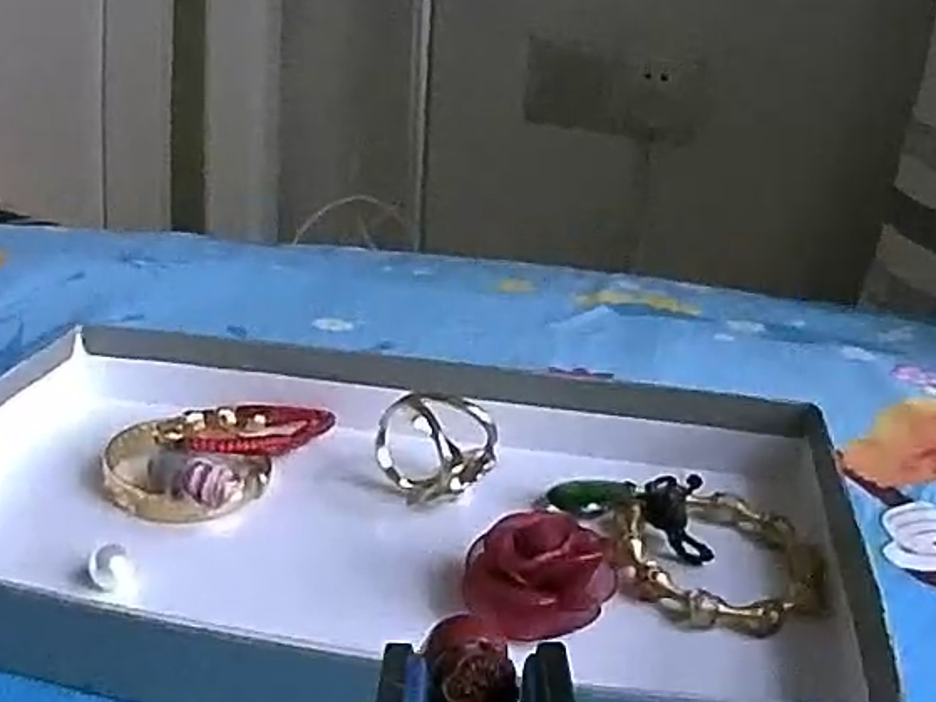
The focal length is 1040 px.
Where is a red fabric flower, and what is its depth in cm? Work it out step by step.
Location: (538, 578)
Endpoints: (482, 534), (594, 617)
Size in the image = √((594 − 482)² + (617 − 534)²) = 139 px
True size ≈ 3.9 cm
Distance from the camera = focal length × true size / size in the image = 1040 × 3.9 / 139 = 29.2 cm
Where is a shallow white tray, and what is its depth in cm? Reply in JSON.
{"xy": [240, 593], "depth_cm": 29.8}
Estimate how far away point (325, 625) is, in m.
0.286
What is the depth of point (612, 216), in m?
1.067
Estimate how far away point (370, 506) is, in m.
0.344
